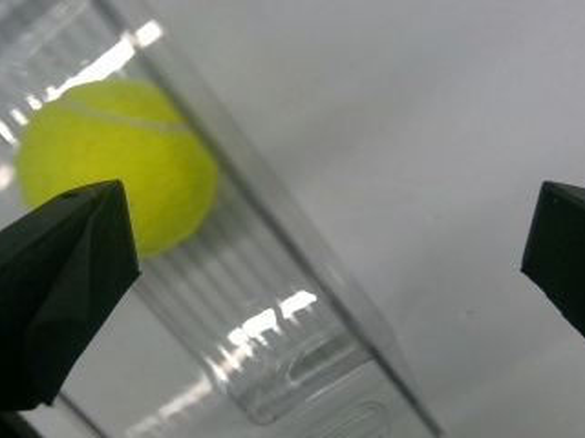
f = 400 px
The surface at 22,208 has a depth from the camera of 200 mm.
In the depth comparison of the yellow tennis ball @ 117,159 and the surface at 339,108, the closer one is the yellow tennis ball @ 117,159.
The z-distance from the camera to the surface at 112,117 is 143 mm.
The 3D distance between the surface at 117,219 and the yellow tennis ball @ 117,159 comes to 64 mm.
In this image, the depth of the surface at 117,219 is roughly 85 mm.
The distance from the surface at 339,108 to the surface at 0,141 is 159 mm.
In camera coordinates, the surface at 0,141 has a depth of 192 mm.
